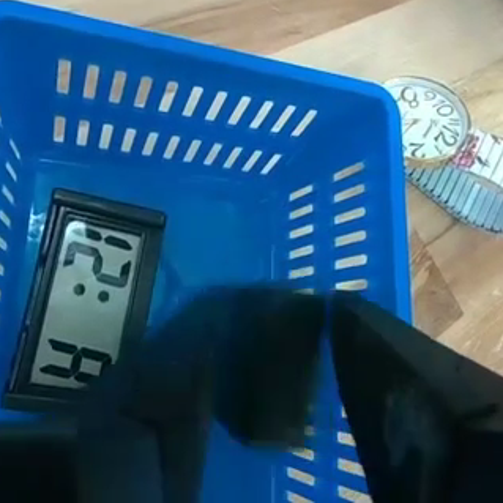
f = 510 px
<question>Compared with 54 mm, is the black digital clock narrower?</question>
<answer>Yes.</answer>
<question>For the blue bin at 183,125 to reach the black digital clock, which vertical direction in the image does it need to move?</question>
<answer>Down.</answer>
<question>When the blue bin at 183,125 is moved to the black digital clock, does it go right or left in the photo?</question>
<answer>Left.</answer>
